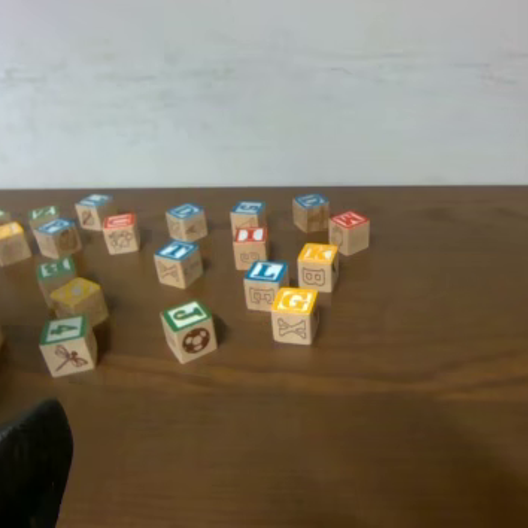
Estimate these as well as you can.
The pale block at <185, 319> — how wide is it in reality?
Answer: 3.6 cm
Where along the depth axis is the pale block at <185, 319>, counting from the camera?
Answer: 34.5 cm
